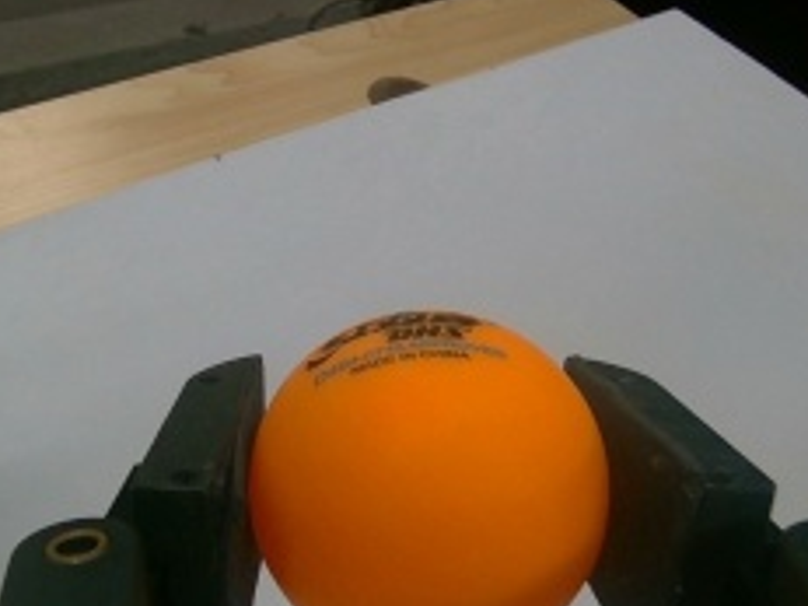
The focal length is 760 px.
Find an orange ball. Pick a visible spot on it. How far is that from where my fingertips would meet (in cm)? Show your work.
Where the fingertips would meet: pixel (403, 423), depth ≈ 11.2 cm
Orange ball: pixel (400, 509), depth ≈ 7.8 cm
Forward = object depth - fingertip depth = 7.8 - 11.2 = -3.4 cm
Right of the fingertips ≈ -0.3 cm
Down from the fingertips ≈ 0.8 cm
Straight-line distance = sqrt(forward^2 + right^2 + down^2) = sqrt((-3.4)^2 + (-0.3)^2 + 0.8^2) = 3.5 cm
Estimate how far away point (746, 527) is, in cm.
7.4
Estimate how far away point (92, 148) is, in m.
0.41
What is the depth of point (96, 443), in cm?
28.4
